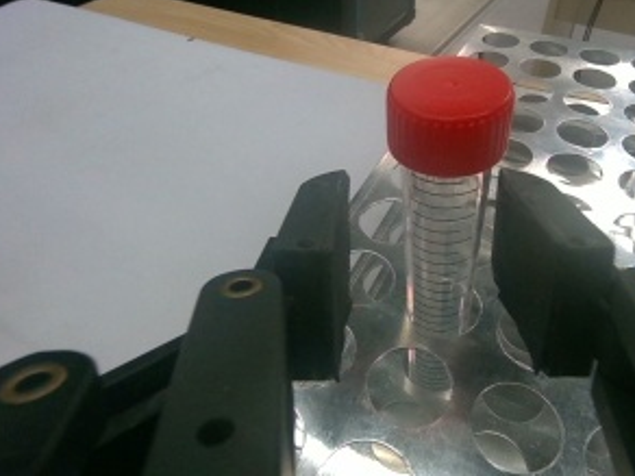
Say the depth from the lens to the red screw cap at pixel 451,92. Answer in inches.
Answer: Roughly 2.6 inches.
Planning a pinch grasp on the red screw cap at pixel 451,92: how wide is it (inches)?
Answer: Looks like 0.7 inches.
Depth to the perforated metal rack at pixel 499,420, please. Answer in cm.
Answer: 9.9 centimetres from the camera.
